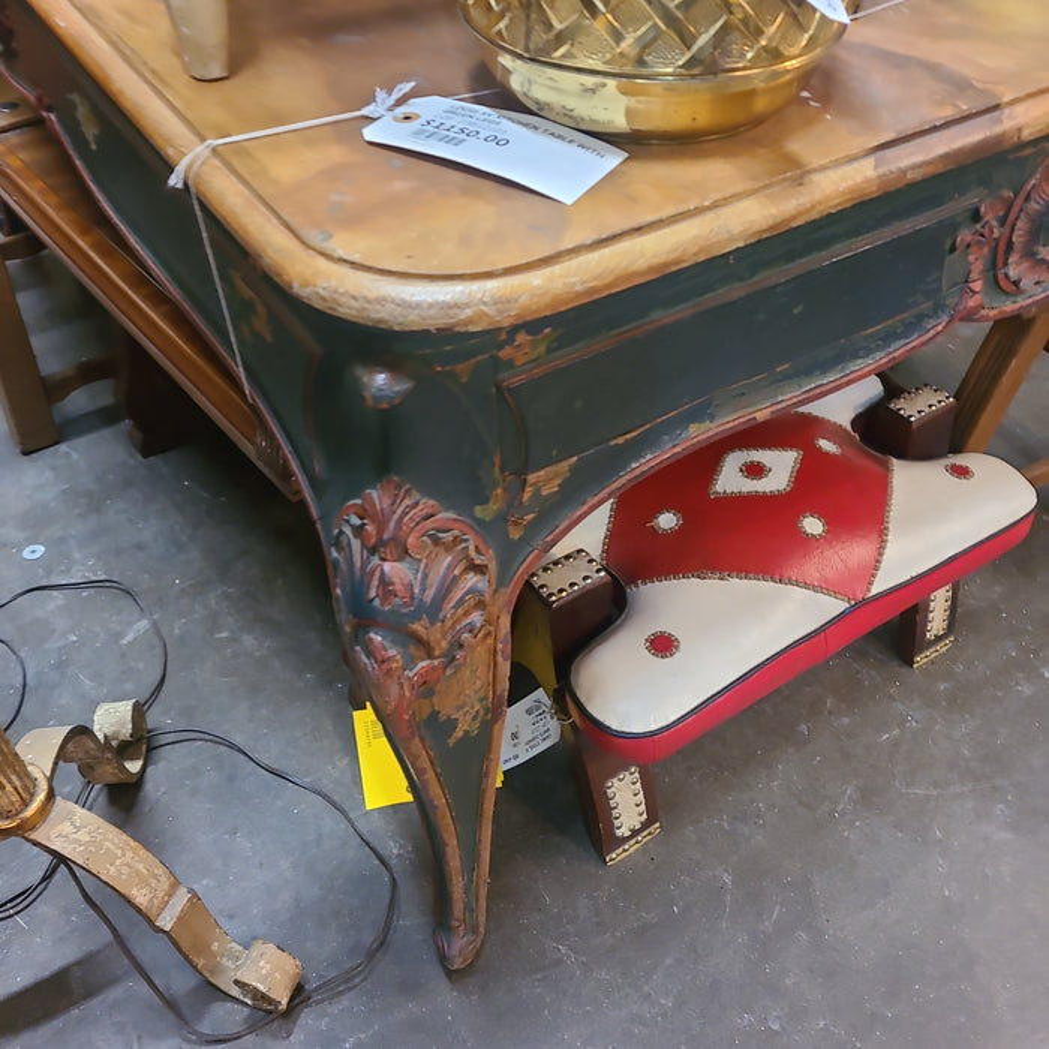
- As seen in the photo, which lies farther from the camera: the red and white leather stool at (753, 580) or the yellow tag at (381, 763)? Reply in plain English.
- Seen from the camera, of the red and white leather stool at (753, 580) and the yellow tag at (381, 763) the further one is the yellow tag.
